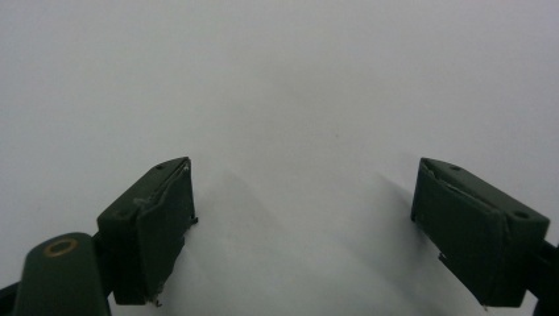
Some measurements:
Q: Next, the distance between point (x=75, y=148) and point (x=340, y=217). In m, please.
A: ~0.114m
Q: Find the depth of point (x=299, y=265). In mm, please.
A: ~103mm
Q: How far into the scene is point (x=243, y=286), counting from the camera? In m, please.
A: ~0.098m
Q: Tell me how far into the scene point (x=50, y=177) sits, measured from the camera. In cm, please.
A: ~11.4cm
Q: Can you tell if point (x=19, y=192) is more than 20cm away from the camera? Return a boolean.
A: false
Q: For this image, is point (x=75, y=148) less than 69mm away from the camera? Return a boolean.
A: false
